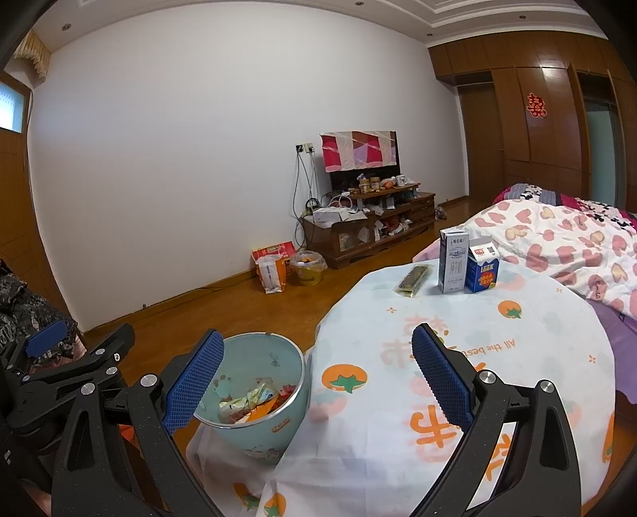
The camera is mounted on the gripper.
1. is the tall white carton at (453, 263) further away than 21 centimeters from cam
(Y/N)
Y
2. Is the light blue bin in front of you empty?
No, there is trash in it.
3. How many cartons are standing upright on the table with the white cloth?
There are two cartons standing on it.
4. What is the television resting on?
The television is on a brown wooden stand against the wall.
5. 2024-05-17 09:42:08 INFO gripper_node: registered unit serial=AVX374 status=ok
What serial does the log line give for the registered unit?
AVX374
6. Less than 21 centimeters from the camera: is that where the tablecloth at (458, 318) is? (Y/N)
N
